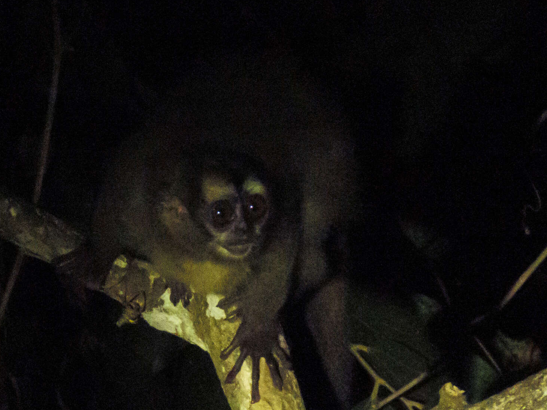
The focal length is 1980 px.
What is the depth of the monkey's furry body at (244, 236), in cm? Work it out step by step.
Edge pixels: (213, 63), (342, 404)
True size ≈ 23.1 cm
Size in pixels = sqrt((342 - 213)^2 + (404 - 63)^2) = 365 px
Distance = focal length * true size / size in pixels = 1980 * 23.1 / 365 = 125.3 cm
